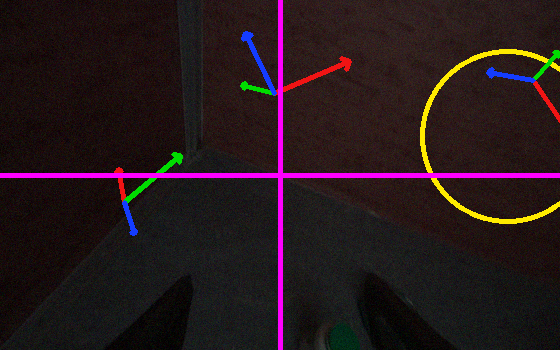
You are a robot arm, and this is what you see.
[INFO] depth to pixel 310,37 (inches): 14.6
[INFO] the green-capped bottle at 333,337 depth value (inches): 9.9
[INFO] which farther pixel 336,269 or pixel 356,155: pixel 356,155
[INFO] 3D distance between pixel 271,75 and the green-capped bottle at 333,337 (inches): 17.4
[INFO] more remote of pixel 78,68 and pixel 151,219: pixel 151,219
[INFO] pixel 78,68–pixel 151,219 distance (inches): 10.0
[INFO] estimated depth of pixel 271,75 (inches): 17.0
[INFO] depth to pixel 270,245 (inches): 16.7
